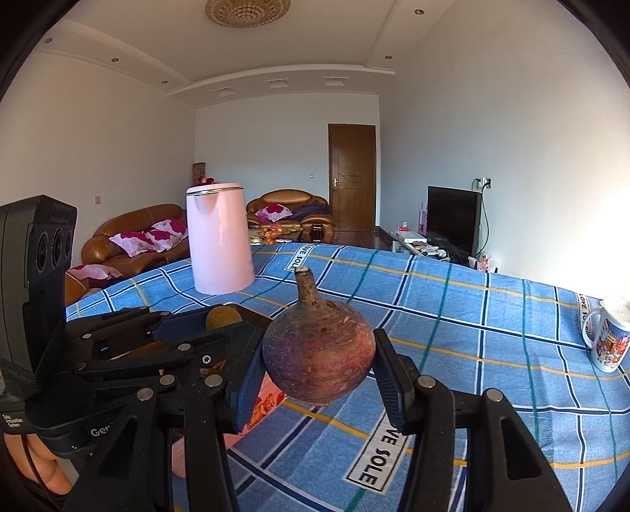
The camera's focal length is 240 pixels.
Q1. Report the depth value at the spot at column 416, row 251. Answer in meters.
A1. 1.832

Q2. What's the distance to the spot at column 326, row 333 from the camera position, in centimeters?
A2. 8.9

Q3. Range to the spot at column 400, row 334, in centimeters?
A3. 32.1

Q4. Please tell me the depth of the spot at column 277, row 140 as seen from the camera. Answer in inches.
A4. 151.5

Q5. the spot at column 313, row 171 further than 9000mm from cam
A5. No

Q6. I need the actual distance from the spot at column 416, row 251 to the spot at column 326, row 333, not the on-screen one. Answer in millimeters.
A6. 1922

